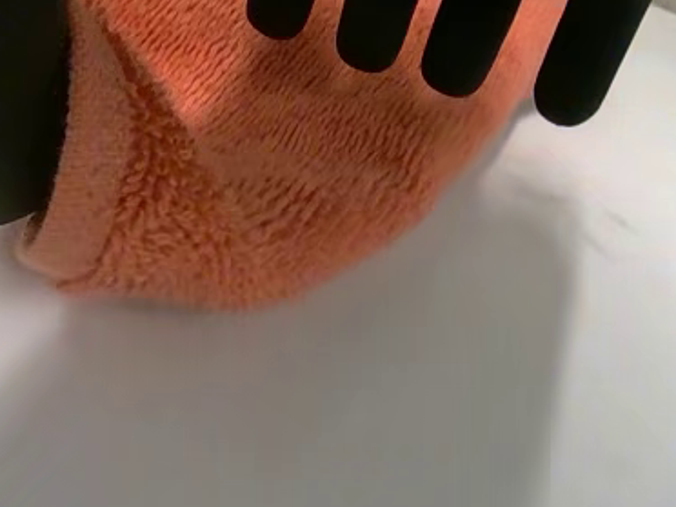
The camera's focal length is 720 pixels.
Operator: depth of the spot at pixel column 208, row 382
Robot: 12.1 centimeters
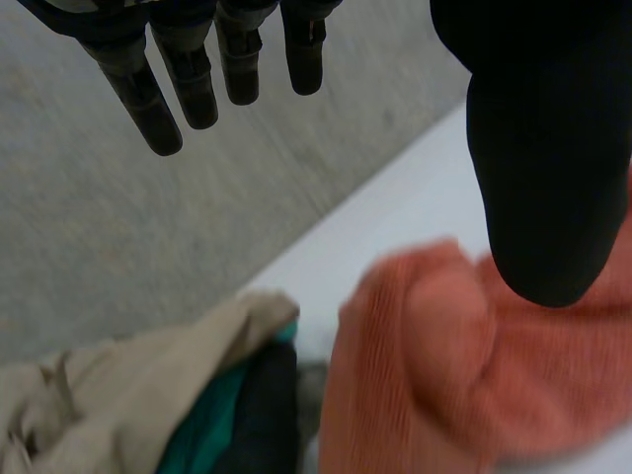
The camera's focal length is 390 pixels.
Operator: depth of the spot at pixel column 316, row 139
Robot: 67.2 centimeters
